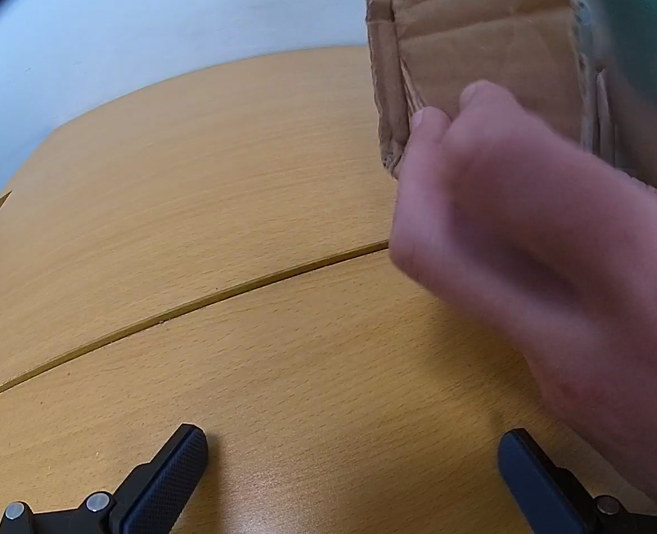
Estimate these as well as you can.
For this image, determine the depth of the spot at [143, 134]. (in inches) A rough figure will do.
14

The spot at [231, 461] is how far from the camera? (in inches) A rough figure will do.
4

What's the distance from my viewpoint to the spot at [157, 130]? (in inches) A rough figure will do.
14

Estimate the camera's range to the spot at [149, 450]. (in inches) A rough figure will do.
4

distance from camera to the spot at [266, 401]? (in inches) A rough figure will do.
5

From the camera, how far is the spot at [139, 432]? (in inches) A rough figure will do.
4

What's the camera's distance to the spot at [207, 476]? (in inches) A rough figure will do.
4

